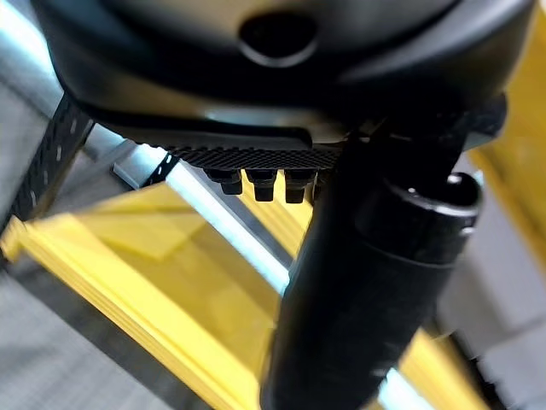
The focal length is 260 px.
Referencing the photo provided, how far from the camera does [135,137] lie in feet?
0.208

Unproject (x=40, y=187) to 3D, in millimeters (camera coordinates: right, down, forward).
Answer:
(-395, -45, 410)

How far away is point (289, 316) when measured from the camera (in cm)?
8.5

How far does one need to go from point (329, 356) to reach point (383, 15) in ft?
0.282

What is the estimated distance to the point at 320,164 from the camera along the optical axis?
86mm

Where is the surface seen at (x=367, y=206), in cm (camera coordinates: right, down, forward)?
(2.0, -0.2, 6.4)

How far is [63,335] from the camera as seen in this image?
19.91 inches

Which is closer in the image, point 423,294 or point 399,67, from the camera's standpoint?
point 399,67

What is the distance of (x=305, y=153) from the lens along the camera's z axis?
76 millimetres

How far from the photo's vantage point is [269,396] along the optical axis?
0.098m

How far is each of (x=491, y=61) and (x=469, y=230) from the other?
0.038 metres

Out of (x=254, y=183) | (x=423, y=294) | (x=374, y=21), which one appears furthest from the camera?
(x=254, y=183)

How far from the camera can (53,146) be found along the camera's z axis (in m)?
0.403

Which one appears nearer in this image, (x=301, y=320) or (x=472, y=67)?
(x=472, y=67)

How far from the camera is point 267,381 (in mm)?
98

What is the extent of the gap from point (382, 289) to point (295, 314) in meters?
0.029

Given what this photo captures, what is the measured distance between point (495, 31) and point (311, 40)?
31 mm

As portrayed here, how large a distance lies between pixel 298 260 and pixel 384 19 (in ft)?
0.210

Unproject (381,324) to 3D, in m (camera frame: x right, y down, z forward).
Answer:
(0.028, 0.031, 0.074)

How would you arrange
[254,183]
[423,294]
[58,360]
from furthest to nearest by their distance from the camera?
1. [58,360]
2. [254,183]
3. [423,294]

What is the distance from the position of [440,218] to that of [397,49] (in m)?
0.038

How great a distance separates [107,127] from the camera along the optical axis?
61 mm

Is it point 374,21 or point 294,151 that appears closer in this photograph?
point 374,21
